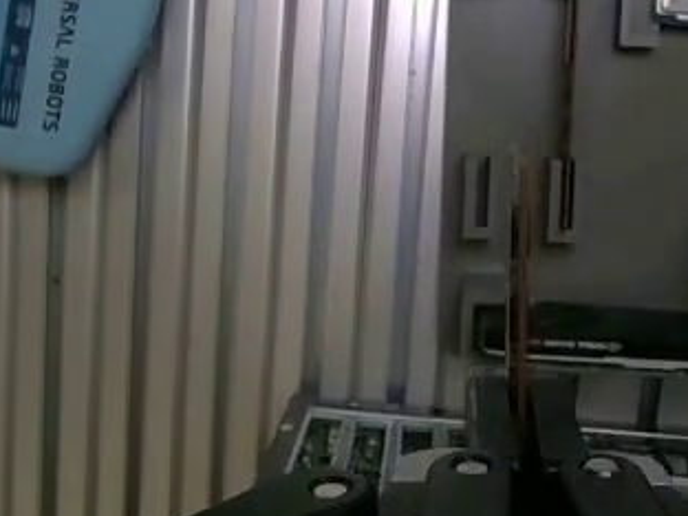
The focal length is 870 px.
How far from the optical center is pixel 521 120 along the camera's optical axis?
37.2 centimetres

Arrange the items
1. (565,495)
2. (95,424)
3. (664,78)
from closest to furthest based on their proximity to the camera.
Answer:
1. (565,495)
2. (664,78)
3. (95,424)

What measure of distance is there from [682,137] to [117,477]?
0.30m

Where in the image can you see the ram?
[517,270]

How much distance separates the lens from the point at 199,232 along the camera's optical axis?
40.7cm

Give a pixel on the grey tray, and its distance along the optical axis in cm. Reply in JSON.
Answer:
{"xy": [627, 181], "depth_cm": 37.4}

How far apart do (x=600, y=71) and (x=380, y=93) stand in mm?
98

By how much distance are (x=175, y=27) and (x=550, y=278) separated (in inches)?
7.89

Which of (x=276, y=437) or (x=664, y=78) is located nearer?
(x=664, y=78)

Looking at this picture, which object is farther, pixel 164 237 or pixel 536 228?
pixel 164 237

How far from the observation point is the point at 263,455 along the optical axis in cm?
42.5

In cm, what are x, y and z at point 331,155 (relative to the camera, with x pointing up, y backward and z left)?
(4.6, -39.4, 0.5)

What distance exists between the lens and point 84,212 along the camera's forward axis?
0.41 metres

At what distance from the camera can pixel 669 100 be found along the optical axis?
365 millimetres

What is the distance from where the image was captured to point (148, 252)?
16.21 inches

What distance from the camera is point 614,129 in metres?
0.37

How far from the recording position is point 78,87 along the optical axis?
36.6 cm

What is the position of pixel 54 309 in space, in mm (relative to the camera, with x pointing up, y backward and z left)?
(-23, -426, 133)

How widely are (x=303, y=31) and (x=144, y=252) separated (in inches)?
4.87
